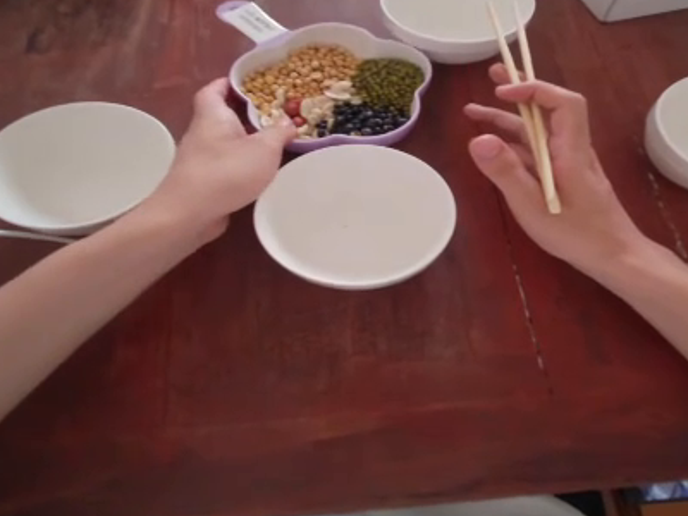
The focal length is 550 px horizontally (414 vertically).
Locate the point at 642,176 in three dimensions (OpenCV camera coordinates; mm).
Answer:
(220, -79, 377)

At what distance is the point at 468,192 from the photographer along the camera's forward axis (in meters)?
0.383

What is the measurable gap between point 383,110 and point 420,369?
0.236 meters

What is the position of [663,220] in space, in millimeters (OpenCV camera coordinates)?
(224, -34, 363)

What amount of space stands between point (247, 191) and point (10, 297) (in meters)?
0.129

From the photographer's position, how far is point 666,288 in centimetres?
29.1

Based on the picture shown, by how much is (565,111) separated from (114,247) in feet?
0.846

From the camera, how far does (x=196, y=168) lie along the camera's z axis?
0.294 meters

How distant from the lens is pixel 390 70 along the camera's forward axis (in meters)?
0.392

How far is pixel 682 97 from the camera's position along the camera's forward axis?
1.070 feet

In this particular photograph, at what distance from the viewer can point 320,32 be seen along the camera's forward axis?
1.357 feet

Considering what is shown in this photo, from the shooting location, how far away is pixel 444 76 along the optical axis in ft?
1.370

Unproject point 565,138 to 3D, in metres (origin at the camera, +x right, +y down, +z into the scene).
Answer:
(0.125, -0.089, 0.289)

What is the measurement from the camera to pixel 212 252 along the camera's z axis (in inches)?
14.81

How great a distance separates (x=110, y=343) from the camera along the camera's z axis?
1.191 ft
